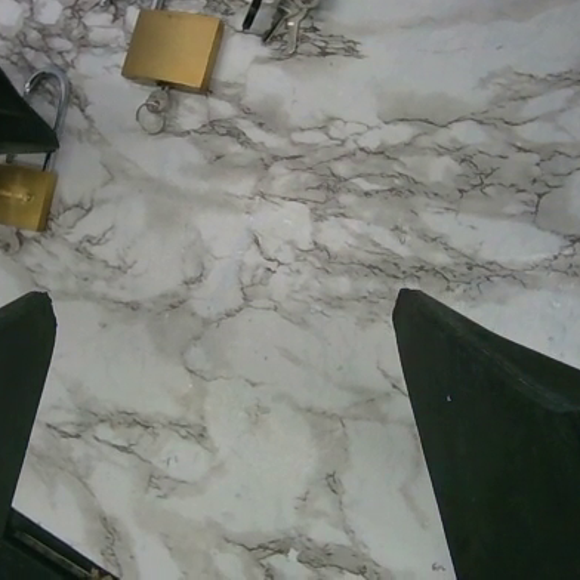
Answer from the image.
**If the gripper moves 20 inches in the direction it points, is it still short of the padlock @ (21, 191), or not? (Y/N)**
N.

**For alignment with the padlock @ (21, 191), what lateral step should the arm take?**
Left 16.0 centimeters.

